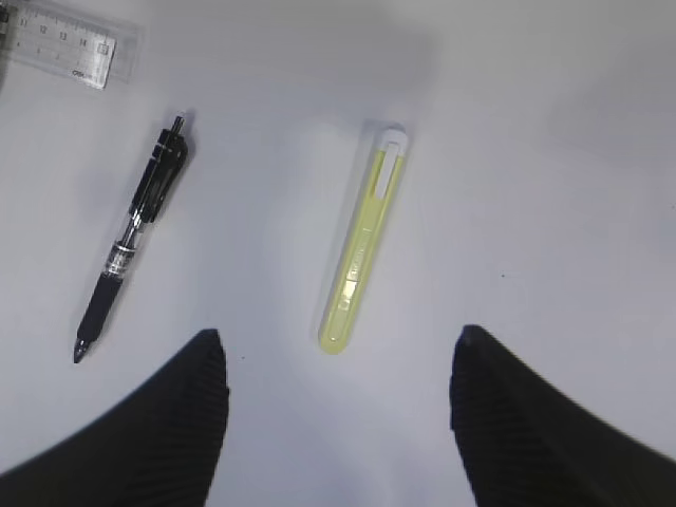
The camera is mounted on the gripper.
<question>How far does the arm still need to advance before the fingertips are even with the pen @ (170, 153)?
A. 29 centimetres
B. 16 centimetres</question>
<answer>B.</answer>
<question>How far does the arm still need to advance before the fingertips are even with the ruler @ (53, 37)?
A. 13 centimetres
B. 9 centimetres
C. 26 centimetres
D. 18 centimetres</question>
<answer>D.</answer>
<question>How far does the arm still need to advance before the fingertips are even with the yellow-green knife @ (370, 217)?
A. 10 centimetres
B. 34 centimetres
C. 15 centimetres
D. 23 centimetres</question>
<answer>C.</answer>
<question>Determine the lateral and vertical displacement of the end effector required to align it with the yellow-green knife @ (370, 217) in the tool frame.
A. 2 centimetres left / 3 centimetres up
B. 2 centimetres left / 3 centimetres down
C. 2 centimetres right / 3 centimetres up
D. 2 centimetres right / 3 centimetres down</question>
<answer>D.</answer>
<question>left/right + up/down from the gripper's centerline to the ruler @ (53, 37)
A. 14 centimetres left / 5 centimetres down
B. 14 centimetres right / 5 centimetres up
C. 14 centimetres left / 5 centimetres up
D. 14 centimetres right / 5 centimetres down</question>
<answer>C.</answer>
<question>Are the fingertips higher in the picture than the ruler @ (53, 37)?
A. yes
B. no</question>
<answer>B.</answer>
